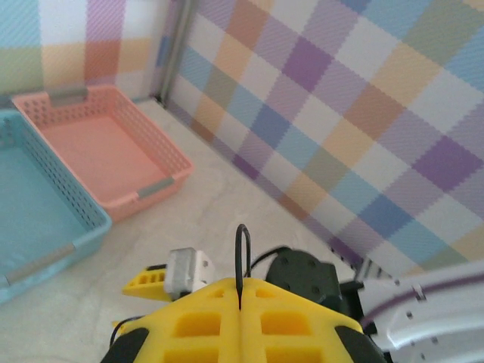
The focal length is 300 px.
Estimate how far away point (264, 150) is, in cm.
80.0
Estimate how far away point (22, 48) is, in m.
0.514
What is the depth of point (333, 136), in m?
0.680
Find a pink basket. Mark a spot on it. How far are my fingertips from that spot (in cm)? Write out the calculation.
Where the fingertips would meet: at (240, 294), depth ≈ 9.3 cm
Pink basket: at (123, 159), depth ≈ 64.6 cm
Forward = object depth − fingertip depth = 64.6 − 9.3 = 55.3 cm
Right of the fingertips ≈ -24.9 cm
Down from the fingertips ≈ -8.6 cm
Total distance = √(forward² + right² + down²) = √(55.3² + (-24.9)² + (-8.6)²) = 61.3 cm
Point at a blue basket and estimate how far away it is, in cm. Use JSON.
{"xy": [53, 223], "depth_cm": 49.1}
